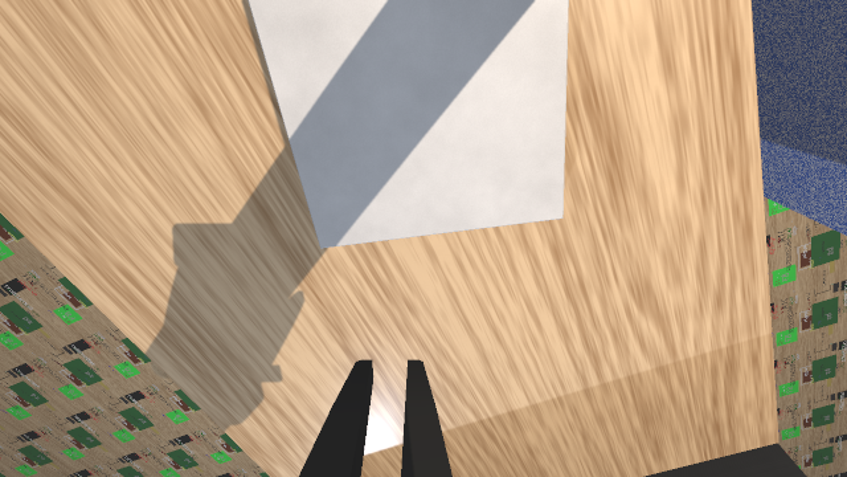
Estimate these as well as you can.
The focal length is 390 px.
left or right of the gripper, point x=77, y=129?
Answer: Left
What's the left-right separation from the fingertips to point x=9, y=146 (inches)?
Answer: Left by 11.3 in
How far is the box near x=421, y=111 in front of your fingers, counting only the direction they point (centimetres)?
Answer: 17.5 cm
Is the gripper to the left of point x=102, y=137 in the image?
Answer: No
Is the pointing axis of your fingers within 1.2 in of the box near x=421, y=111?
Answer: No
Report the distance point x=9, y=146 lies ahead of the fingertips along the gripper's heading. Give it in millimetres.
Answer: 194 mm
